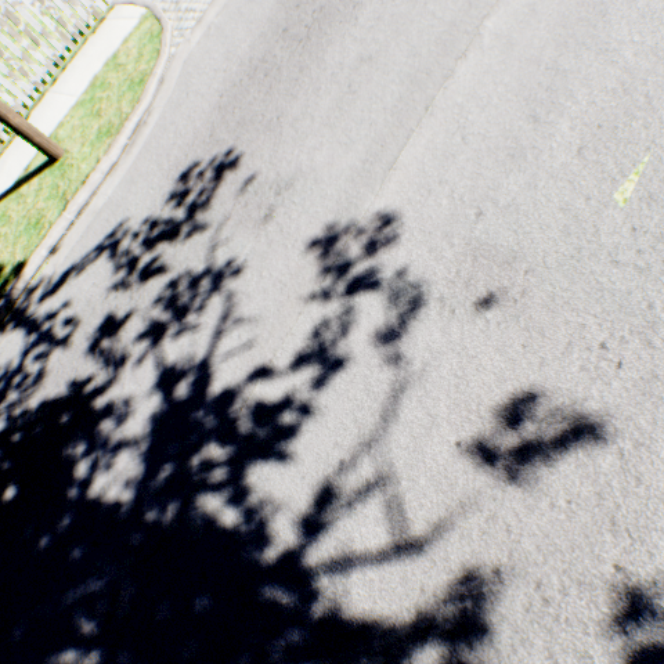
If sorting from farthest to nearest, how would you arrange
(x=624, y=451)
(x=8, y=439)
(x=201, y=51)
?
1. (x=201, y=51)
2. (x=8, y=439)
3. (x=624, y=451)

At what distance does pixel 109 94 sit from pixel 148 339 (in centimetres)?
486

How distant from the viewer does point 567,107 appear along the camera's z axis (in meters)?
3.67

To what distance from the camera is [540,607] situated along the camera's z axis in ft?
7.88

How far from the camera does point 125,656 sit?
136 inches

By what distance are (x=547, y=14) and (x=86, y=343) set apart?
5859 millimetres

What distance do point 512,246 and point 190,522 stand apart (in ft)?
11.3

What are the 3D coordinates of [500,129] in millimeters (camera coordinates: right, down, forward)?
(1481, -1768, 3882)

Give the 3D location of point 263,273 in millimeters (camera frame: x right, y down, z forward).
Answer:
(-665, -573, 4478)

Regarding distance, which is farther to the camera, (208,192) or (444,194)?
(208,192)

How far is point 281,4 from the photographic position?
6370 millimetres

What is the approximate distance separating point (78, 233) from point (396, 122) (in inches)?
181

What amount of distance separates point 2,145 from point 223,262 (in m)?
6.67

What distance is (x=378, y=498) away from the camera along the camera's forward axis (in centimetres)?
307

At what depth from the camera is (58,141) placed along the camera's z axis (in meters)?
7.58

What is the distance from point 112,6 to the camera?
8.98 metres

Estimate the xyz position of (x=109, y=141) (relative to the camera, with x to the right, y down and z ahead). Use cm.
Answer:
(-319, -274, 680)

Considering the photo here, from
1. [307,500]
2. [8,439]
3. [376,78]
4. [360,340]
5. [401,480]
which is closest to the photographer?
[401,480]

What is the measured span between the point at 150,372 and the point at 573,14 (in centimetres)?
525

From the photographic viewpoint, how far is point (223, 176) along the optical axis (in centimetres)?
542

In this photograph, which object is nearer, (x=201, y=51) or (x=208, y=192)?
(x=208, y=192)

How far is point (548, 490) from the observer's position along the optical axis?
8.59ft

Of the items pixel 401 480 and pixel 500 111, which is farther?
pixel 500 111
